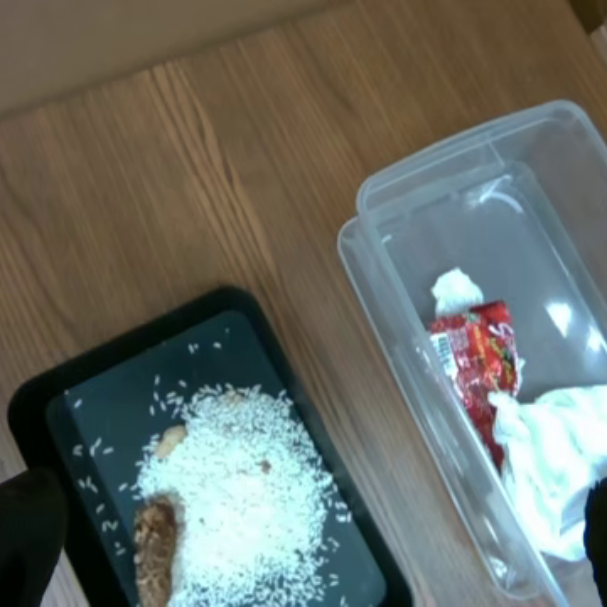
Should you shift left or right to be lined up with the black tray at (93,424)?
left
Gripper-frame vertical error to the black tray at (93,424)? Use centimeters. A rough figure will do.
down by 18 cm
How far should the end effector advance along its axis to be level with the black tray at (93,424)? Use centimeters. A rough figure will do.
about 25 cm
